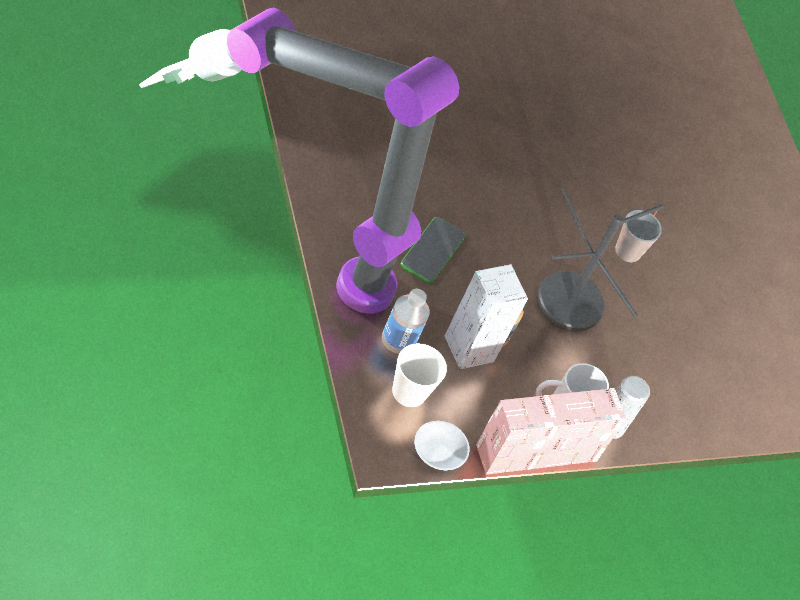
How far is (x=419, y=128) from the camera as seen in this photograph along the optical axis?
9.104ft

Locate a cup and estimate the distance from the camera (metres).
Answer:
[637,236], 3.141 metres

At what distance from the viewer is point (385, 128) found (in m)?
3.38

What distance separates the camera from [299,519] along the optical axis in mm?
3828

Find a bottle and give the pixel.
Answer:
(406, 321)

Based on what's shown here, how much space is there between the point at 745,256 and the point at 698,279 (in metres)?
0.13

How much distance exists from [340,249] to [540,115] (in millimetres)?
572

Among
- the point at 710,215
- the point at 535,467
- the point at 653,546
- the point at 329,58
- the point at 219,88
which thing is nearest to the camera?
the point at 329,58

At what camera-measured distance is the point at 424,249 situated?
126.97 inches

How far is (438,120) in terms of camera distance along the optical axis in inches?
134.91

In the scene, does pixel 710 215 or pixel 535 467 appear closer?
pixel 535 467

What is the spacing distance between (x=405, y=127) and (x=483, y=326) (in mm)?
406

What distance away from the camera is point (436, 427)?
9.854ft

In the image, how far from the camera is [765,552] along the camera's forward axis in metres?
4.08

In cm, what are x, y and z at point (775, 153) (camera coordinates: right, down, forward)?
(77.2, -30.1, 360.5)

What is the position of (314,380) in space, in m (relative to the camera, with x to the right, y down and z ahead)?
(-0.197, 0.186, 4.042)

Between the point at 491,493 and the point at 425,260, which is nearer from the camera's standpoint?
the point at 425,260

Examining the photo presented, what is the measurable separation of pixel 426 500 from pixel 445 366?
3.298ft

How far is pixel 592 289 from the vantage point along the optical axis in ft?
10.70
